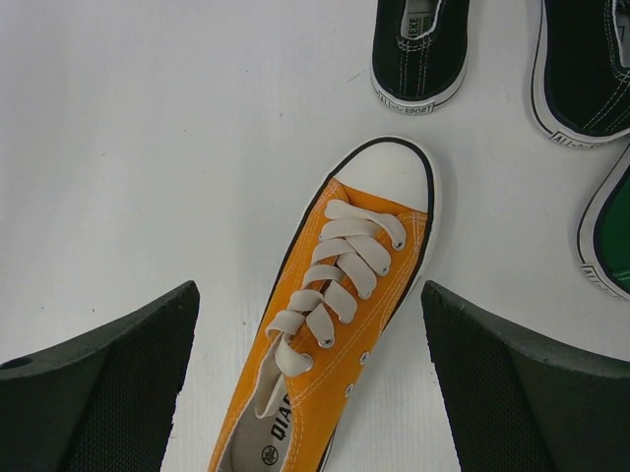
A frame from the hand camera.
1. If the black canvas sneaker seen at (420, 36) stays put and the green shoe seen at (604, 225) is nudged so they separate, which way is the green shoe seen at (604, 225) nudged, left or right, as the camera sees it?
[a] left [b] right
[b]
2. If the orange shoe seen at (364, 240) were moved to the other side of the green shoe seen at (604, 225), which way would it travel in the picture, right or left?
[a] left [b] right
[b]
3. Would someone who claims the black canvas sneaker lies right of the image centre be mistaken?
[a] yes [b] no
[b]
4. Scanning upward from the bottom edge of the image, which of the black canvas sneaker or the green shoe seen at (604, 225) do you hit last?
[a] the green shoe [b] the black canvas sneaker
[b]
